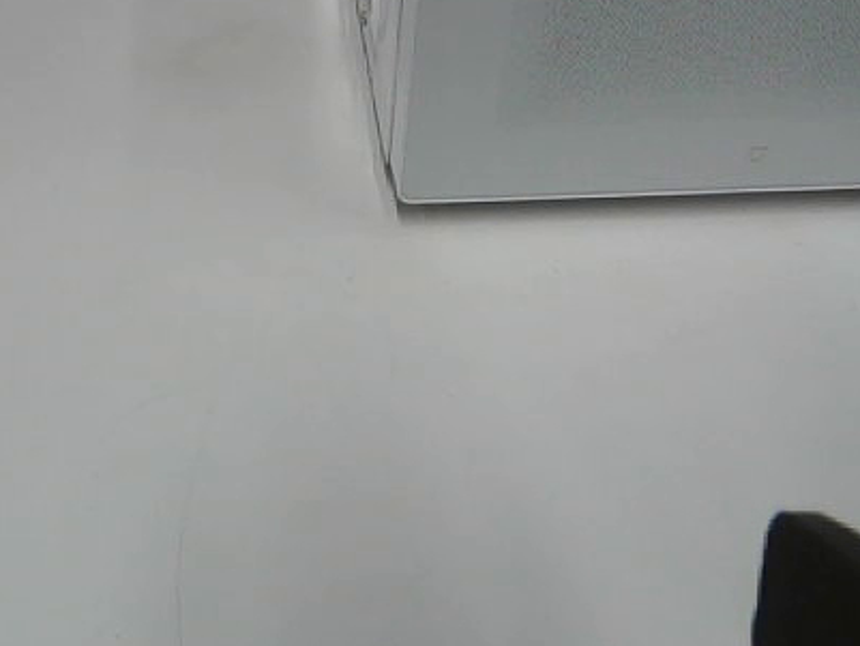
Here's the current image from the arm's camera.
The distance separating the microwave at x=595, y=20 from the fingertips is 399 mm.
